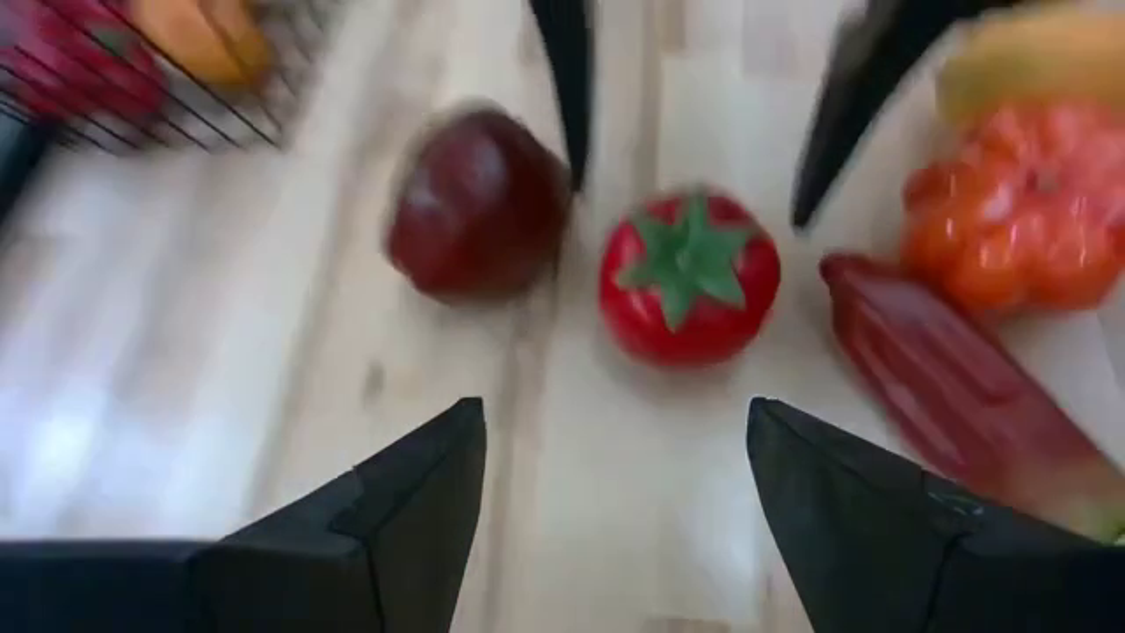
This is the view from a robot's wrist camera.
Which horizontal direction in the frame leads the tomato at (689, 280) to the pepper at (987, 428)?
=> right
Estimate the width of the tomato at (689, 280): is it above 110 mm? (yes/no)
=> no
Tell me if the pepper is up or down from the tomato at (689, 280) in this photo.
=> down
